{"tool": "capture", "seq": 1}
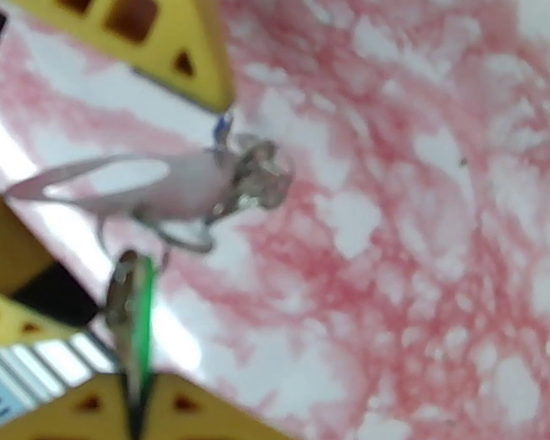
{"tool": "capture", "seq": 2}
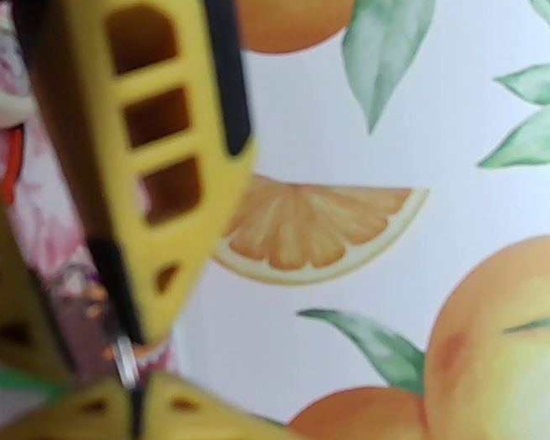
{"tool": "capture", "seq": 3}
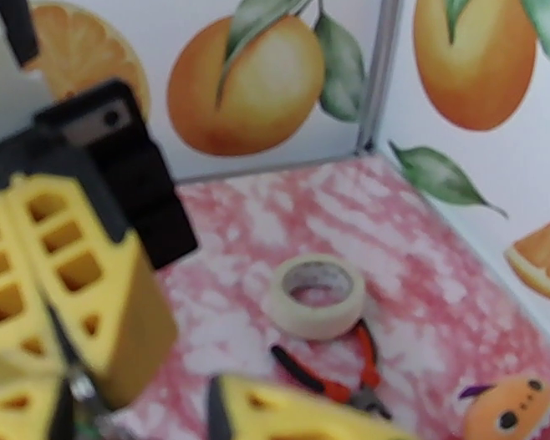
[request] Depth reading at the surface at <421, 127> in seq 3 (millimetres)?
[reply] approx. 916 mm
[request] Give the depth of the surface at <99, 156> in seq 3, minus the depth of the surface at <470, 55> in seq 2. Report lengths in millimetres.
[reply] -456 mm
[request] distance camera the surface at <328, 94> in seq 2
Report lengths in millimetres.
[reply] approx. 702 mm
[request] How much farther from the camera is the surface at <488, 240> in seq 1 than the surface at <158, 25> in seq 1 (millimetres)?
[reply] approx. 319 mm
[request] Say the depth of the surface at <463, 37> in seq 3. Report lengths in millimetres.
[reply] approx. 777 mm
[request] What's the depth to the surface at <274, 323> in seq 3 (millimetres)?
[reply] approx. 647 mm
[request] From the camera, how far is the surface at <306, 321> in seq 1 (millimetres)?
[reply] approx. 419 mm
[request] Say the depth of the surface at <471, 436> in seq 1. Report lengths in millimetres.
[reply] approx. 456 mm
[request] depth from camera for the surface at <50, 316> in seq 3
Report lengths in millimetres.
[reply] approx. 113 mm
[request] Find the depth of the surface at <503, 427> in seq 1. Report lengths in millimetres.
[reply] approx. 458 mm
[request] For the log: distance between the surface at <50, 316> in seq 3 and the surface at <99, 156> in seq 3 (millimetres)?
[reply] approx. 79 mm
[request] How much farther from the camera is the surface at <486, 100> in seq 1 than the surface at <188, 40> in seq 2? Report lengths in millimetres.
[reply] 323 mm
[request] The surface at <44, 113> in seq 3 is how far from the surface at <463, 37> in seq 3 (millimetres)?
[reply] approx. 749 mm
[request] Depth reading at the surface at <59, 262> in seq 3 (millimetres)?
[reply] approx. 122 mm
